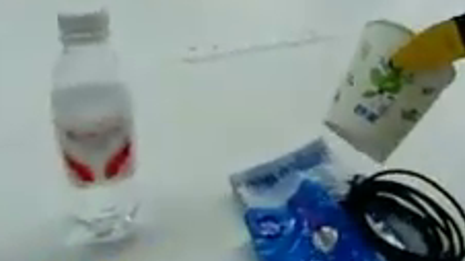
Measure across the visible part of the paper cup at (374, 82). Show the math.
Actual span ≈ 6.1 cm
Edges: (349, 62), (418, 118)
Span in the image = √((418 − 349)² + (118 − 62)²) = 89 px
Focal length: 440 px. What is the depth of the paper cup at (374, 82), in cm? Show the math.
Distance = focal length × actual span / span in the image = 440 × 6.1 / 89 = 30.2 cm
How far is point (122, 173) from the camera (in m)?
0.294
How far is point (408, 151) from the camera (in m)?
0.461
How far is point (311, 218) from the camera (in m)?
0.317
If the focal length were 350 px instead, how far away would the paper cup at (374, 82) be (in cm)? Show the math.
Distance = focal length × actual span / span in the image = 350 × 6.1 / 89 = 24.0 cm
